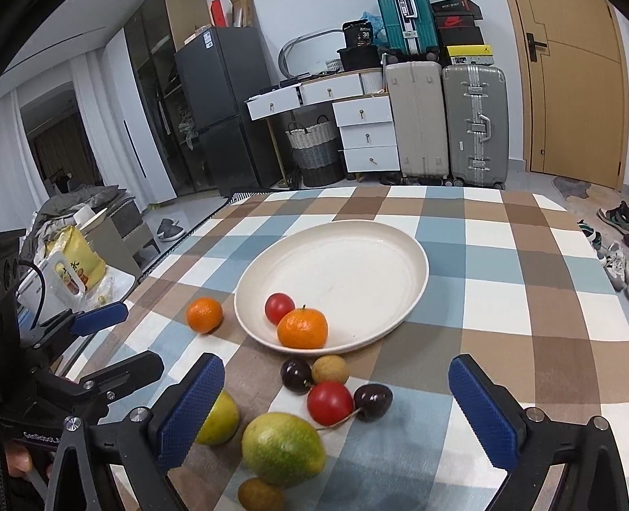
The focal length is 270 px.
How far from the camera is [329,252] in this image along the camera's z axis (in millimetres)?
359

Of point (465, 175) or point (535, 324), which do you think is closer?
point (535, 324)

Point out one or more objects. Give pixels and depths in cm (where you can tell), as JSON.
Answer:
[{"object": "red tomato", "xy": [280, 308]}, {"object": "tan longan", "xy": [331, 369], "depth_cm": 19.6}, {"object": "checked counter", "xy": [524, 312], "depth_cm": 20.6}, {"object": "white plate", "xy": [368, 258], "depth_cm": 32.9}, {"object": "tangerine", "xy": [303, 328], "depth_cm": 22.0}]

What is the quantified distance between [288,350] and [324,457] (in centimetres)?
9.6

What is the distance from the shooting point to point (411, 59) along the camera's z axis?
1328 millimetres

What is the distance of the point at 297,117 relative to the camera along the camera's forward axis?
6.652 feet

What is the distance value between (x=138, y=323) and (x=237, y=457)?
0.299 metres

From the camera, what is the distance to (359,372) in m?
0.215

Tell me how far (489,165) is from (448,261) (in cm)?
150.1

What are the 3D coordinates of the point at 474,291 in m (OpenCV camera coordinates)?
(0.167, 0.035, 0.249)

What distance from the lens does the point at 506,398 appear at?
62mm

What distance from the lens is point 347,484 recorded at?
137 mm

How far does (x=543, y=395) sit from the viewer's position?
0.444 feet

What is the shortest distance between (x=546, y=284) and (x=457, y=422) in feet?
0.638

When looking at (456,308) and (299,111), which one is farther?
(299,111)

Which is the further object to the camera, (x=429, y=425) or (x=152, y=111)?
(x=152, y=111)

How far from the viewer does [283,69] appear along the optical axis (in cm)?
196.5

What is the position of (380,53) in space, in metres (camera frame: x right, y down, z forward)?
(0.388, -1.325, 1.371)
